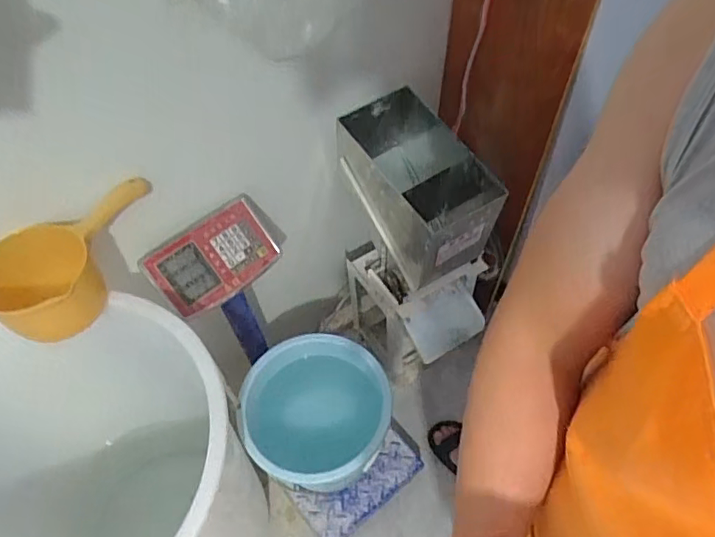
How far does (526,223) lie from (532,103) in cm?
28.1

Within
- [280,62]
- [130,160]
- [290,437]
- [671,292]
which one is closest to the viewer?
[671,292]

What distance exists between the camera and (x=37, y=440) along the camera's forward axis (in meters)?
1.15

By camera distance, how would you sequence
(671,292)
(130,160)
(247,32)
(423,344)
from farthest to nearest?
(423,344) → (130,160) → (247,32) → (671,292)

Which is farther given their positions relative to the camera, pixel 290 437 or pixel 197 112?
pixel 290 437

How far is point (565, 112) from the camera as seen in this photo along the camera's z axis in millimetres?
1171

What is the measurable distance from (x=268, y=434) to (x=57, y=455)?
45.3cm

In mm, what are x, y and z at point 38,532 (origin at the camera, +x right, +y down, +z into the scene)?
(-695, 578, 1182)

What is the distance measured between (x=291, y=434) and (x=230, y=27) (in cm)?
85.4

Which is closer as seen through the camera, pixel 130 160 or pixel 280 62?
pixel 280 62

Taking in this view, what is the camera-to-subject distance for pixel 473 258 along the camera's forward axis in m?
1.28

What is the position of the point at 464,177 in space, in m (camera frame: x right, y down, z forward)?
(0.221, -0.187, 1.157)

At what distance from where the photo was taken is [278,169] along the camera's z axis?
136.4cm

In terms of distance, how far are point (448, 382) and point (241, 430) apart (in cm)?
74.0

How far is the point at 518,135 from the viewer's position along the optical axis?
126.3 centimetres

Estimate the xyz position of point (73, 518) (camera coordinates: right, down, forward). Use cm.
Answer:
(-64.4, 56.8, 122.8)

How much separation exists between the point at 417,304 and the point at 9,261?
0.82 meters

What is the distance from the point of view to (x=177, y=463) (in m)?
1.37

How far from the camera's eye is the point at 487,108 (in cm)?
122.1

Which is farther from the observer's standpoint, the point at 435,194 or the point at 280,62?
the point at 435,194

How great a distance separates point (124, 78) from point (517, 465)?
0.90 m

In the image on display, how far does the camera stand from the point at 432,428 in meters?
1.51

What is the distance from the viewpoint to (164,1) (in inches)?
31.95
